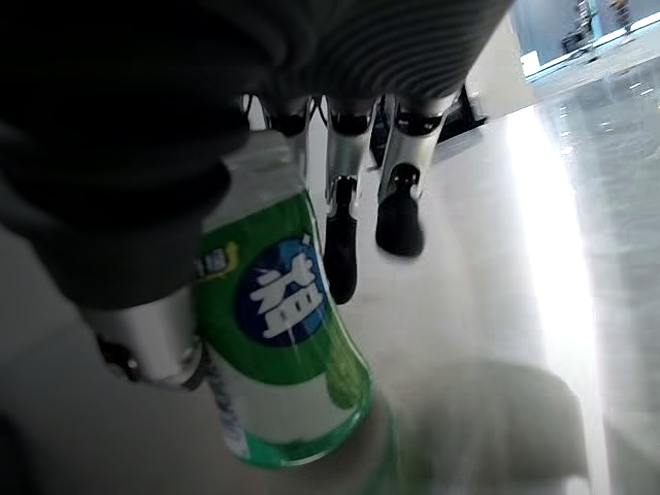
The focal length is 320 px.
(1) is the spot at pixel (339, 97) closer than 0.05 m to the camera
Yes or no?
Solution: no
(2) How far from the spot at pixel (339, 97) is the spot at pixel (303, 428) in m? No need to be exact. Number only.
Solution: 0.09
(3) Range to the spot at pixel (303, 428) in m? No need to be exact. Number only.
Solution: 0.10
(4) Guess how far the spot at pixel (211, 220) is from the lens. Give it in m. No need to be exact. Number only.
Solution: 0.08
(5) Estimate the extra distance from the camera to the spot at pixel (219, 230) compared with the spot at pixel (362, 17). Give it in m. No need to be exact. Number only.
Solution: 0.02
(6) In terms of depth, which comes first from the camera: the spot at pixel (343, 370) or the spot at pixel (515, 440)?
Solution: spot at pixel (343, 370)
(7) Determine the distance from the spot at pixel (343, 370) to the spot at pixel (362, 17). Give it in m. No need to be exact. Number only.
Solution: 0.09
